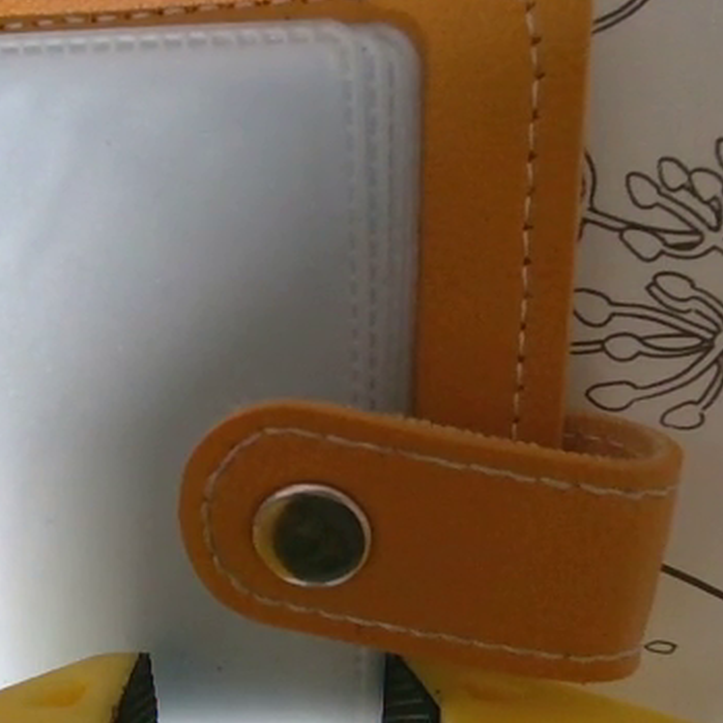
Question: distance gripper fingertips→the snap strap near (425, 541)? Reply in plain English.
Answer: Around 4 centimetres, I'd say.

